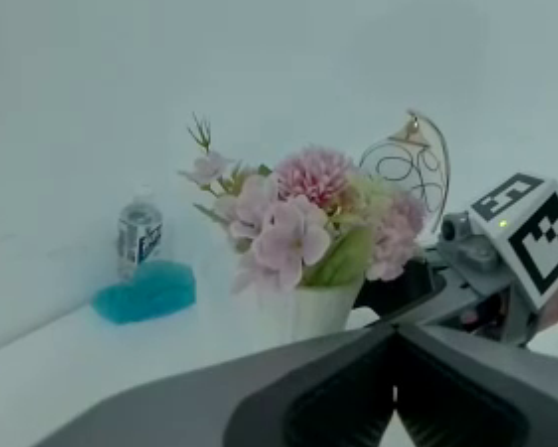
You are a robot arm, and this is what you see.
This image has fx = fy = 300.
Measured from the camera, the spot at x=455, y=10 is 40.8 cm away.
The image puts the spot at x=318, y=8 at a depth of 49.9 cm.
The spot at x=245, y=155 and the spot at x=545, y=82 are 61.0 cm apart.
The vector from the spot at x=145, y=199 to the spot at x=138, y=241 has a length of 8.0 cm.
